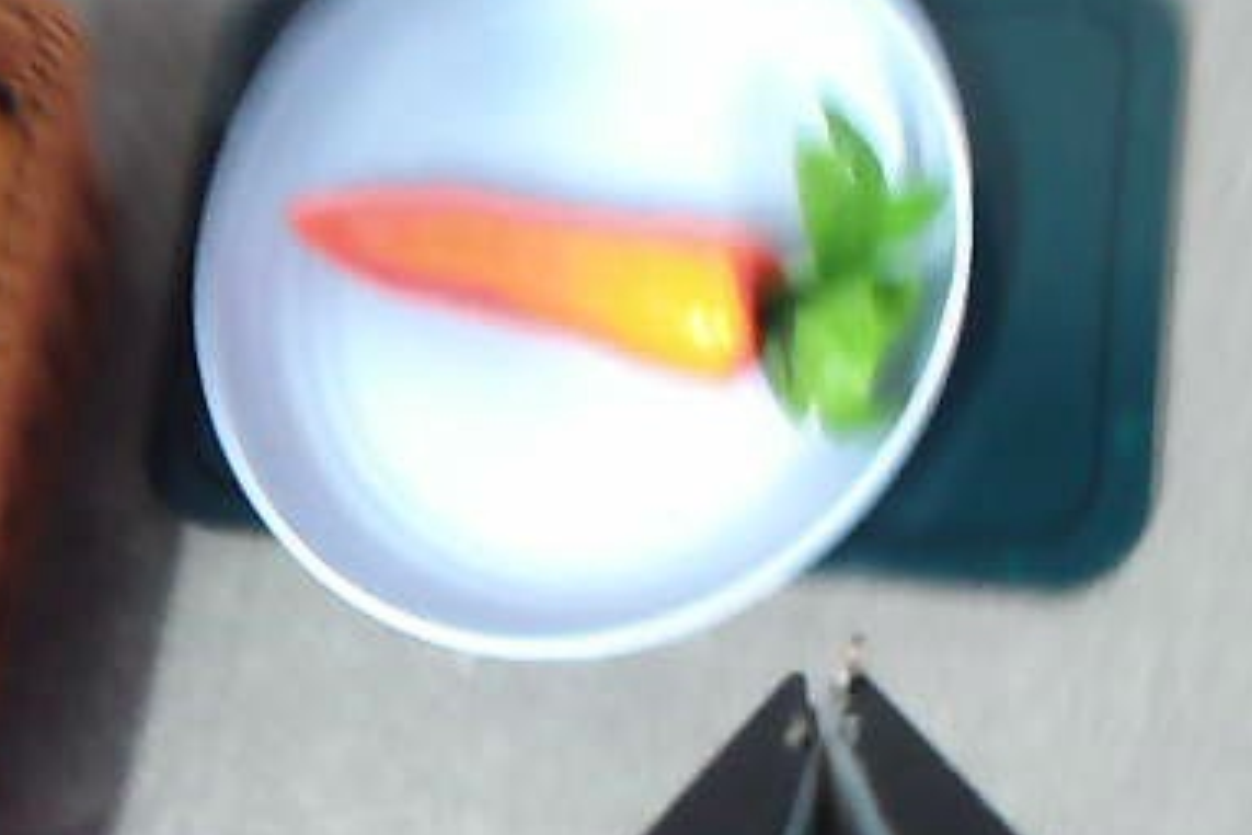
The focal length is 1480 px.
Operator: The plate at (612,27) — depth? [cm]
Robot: Approximately 38.9 cm.
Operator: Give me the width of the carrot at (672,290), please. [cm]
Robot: My estimate is 2.8 cm.
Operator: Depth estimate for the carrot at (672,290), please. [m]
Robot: Looks like 0.334 m.
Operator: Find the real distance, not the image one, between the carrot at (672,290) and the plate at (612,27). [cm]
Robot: Somewhere around 9.5 cm.
